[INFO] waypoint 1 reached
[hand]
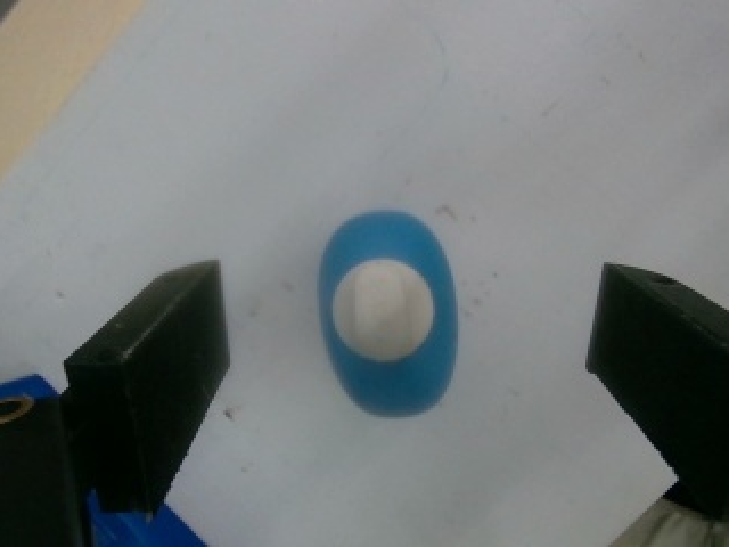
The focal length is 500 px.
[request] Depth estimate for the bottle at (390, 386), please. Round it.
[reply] 18 cm.
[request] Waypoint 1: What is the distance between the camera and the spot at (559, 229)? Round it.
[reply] 34 cm.
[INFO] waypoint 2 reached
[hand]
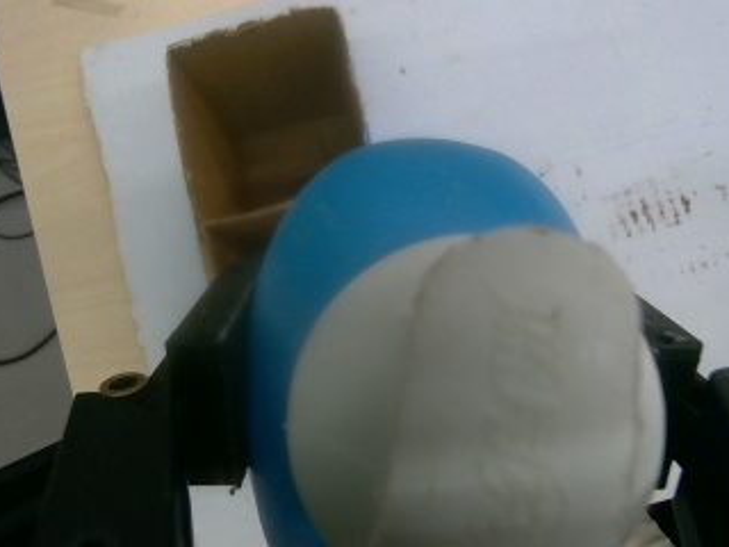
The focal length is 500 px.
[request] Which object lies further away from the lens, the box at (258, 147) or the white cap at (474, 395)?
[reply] The box.
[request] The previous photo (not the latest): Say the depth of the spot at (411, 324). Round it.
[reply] 15 cm.
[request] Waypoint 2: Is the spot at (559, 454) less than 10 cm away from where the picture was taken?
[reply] Yep.
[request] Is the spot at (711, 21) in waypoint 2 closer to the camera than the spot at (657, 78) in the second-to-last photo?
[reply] Nope.
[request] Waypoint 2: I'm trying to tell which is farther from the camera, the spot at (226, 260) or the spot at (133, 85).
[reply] The spot at (133, 85).
